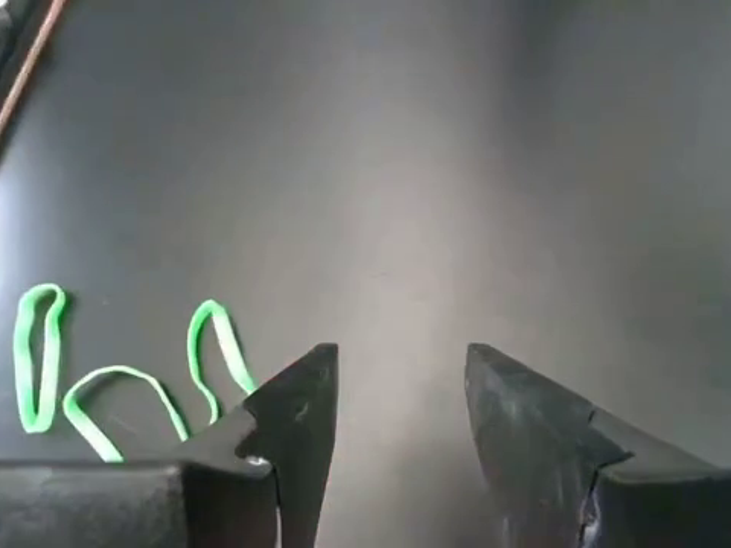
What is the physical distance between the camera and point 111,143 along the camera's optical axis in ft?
0.994

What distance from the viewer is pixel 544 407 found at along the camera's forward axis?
0.074 meters

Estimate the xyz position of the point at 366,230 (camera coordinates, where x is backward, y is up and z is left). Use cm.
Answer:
(-24.7, 2.2, 0.0)

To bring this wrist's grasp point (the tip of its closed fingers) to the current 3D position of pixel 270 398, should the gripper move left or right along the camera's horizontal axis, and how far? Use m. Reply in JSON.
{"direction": "left", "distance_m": 0.024}

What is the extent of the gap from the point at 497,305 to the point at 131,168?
0.737 feet

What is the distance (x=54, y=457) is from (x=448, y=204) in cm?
22.6

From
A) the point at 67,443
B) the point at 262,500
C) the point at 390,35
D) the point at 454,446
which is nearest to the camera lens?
the point at 262,500

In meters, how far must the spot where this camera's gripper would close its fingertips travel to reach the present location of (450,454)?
0.109

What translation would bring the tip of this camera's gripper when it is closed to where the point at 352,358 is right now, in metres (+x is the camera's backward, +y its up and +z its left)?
(-0.114, -0.018, 0.015)

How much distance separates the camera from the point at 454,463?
0.199m

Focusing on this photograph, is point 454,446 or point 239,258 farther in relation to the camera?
point 239,258

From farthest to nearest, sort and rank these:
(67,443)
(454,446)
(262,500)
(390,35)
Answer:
(390,35) > (67,443) > (454,446) > (262,500)

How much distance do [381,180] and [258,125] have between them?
0.086m

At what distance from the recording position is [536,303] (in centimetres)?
21.8

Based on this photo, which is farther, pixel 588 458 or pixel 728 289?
pixel 728 289

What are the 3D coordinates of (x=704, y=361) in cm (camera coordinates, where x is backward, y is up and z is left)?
(-19.7, -3.5, -13.6)

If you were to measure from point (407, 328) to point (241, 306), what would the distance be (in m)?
0.083

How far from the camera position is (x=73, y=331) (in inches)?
10.09

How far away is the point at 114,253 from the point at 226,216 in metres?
0.067

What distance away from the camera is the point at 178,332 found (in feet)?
0.803

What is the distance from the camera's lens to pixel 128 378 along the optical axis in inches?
9.45

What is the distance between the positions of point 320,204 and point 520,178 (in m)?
0.101

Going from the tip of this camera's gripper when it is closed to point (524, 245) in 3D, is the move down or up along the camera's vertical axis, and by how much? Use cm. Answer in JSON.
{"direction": "up", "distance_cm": 3.3}

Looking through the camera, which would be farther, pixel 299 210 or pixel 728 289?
pixel 299 210

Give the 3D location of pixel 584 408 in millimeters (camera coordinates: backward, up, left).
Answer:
(-74, -20, -33)

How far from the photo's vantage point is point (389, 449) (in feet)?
0.675

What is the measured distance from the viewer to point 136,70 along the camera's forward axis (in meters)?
0.323
